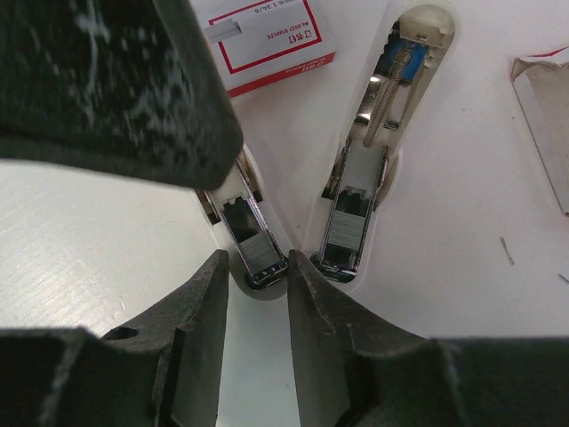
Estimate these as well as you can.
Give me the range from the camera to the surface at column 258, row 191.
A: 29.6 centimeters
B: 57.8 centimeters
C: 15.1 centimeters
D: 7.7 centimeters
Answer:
C: 15.1 centimeters
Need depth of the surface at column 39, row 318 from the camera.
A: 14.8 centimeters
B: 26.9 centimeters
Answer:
A: 14.8 centimeters
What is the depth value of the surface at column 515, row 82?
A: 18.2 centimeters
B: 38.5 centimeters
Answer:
A: 18.2 centimeters
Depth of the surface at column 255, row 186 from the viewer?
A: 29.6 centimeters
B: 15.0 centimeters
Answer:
B: 15.0 centimeters
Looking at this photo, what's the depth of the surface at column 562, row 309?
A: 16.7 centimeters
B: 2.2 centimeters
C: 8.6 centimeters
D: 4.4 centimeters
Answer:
A: 16.7 centimeters
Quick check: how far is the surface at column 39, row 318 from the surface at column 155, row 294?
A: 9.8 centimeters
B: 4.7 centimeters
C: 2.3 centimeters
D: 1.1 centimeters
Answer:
B: 4.7 centimeters
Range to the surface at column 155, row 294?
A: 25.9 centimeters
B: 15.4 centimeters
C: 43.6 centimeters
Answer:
B: 15.4 centimeters
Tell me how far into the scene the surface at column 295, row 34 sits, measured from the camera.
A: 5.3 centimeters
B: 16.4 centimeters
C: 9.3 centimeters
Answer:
B: 16.4 centimeters
